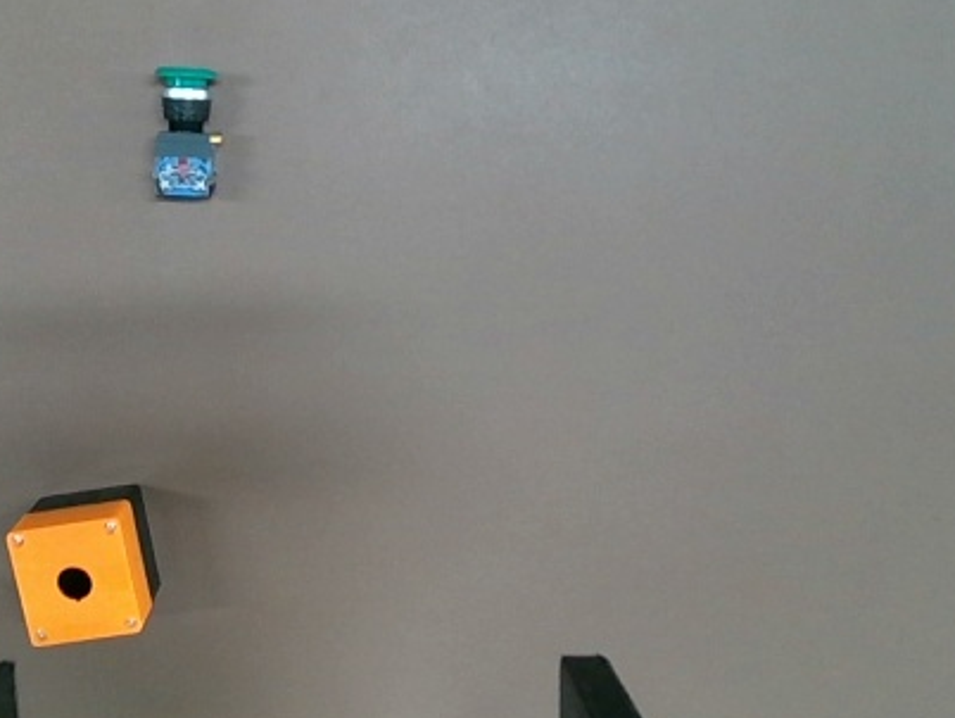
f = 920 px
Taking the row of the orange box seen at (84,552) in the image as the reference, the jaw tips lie below it.
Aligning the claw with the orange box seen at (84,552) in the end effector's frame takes 15.1cm to the left and 12.2cm down.
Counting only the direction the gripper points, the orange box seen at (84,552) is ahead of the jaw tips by 39.9cm.
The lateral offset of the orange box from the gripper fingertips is 15.1cm to the left.
